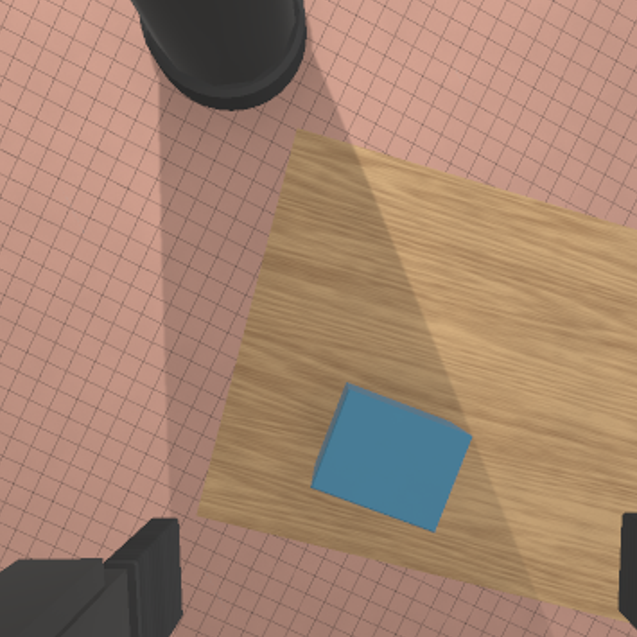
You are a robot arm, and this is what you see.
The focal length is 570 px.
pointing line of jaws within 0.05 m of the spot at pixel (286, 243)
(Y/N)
N
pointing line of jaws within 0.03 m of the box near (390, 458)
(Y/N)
Y
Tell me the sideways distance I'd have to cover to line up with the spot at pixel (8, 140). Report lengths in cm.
With respect to the gripper tips, the lateral displacement of the spot at pixel (8, 140) is 21.1 cm to the left.
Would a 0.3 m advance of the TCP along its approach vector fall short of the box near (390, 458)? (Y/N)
N
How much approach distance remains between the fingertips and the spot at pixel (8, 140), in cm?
Along the tool axis, the spot at pixel (8, 140) sits beyond the tool tip by 21.1 cm.
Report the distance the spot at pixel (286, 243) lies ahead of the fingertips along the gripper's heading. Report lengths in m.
The fingertips would draw level with the spot at pixel (286, 243) after a forward move of 0.214 m.
